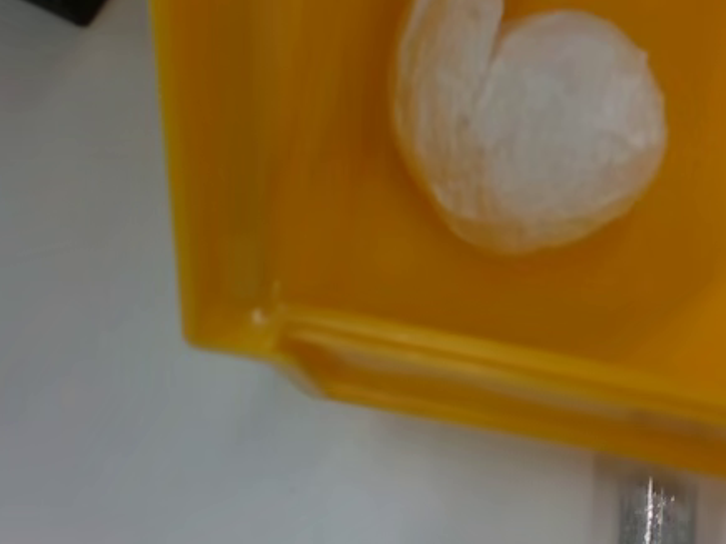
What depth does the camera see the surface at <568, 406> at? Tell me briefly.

Roughly 16.3 centimeters from the viewpoint.

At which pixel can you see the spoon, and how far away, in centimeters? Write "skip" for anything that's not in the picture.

skip

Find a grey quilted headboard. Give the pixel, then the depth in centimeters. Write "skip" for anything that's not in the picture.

skip

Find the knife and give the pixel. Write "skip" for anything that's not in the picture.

skip

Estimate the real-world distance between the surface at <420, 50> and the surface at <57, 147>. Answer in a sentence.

That's roughly 9.3 centimeters.

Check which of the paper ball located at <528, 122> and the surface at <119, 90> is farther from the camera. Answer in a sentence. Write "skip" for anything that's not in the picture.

I'd go with the surface at <119, 90>.

